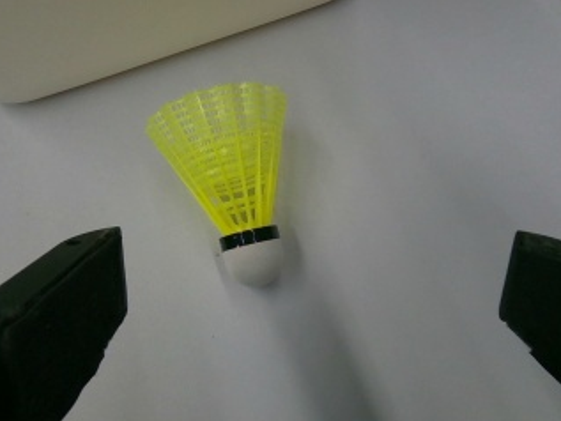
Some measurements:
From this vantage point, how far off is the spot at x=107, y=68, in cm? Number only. 21.1
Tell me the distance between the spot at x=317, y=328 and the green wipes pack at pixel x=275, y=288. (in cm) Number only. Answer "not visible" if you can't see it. not visible
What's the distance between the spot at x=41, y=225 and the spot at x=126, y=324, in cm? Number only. 7.2
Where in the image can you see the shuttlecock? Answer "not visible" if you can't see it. x=241, y=179
